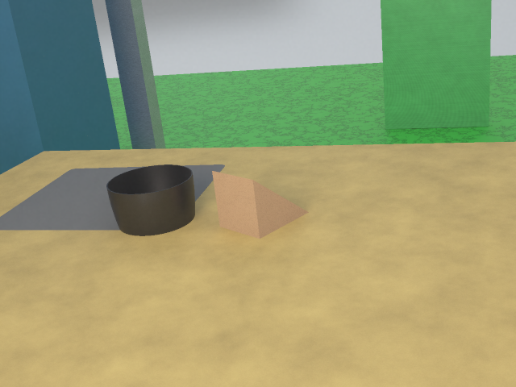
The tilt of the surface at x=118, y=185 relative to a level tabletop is 88 deg.
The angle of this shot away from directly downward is 69 deg.
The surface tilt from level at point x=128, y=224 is 82 deg.
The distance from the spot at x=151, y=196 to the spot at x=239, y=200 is 10.5 cm.
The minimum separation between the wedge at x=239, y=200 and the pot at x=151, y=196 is 3.9 cm.
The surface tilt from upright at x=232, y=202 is 0 deg.
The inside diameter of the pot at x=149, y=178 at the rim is 10.4 cm.
